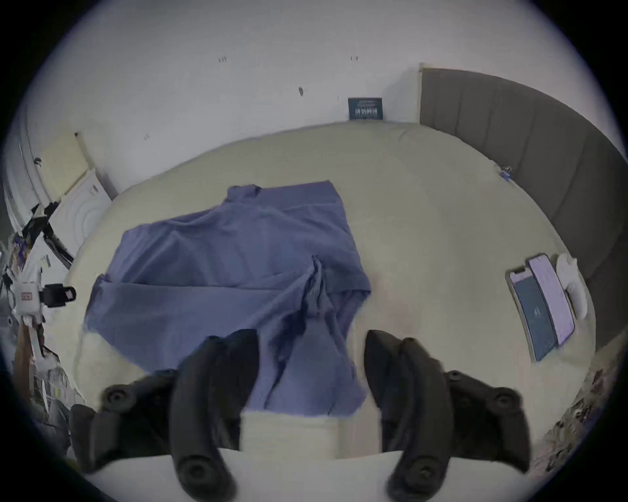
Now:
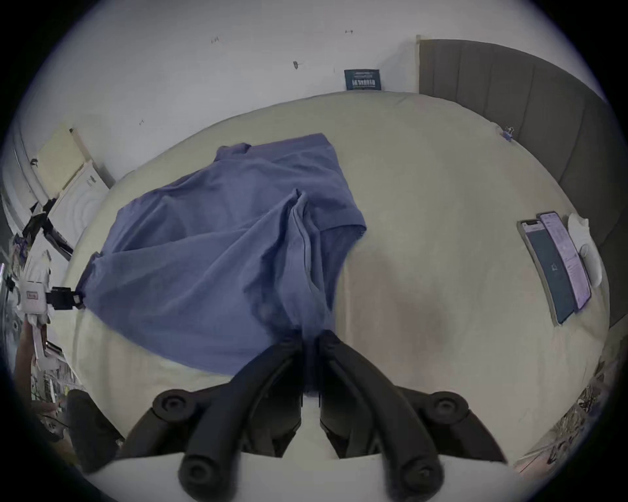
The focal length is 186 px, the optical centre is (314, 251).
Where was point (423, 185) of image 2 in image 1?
[420, 240]
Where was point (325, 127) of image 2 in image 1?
[331, 170]
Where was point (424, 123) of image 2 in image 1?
[424, 164]
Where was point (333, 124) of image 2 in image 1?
[339, 166]
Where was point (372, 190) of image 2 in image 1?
[376, 247]
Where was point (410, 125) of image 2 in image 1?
[411, 169]
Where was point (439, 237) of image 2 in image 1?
[429, 290]
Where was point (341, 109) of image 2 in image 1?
[346, 146]
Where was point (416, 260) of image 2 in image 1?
[409, 312]
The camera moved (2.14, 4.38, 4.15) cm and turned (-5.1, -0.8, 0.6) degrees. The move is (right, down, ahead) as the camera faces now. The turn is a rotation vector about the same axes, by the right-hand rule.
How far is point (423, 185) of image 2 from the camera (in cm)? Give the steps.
Match in image 1: (420, 240)
Lens distortion: too large to triangulate
Estimated depth ≈ 19.8 cm
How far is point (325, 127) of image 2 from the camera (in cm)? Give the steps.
Match in image 1: (331, 170)
Lens distortion: too large to triangulate
Estimated depth ≈ 34.4 cm
